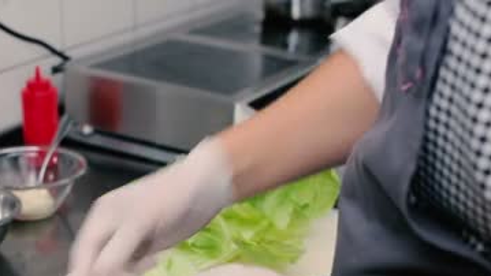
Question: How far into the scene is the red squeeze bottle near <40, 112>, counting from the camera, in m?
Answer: About 1.973 m.

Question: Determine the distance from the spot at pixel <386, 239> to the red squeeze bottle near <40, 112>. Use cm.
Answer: That's roughly 78.3 cm.

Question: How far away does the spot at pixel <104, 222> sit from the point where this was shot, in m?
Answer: It's 1.481 m away.

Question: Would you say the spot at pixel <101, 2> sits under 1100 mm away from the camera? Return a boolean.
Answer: False

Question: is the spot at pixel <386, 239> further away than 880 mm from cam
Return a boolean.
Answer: True

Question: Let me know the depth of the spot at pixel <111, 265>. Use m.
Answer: The camera is 1.444 m from the spot at pixel <111, 265>.

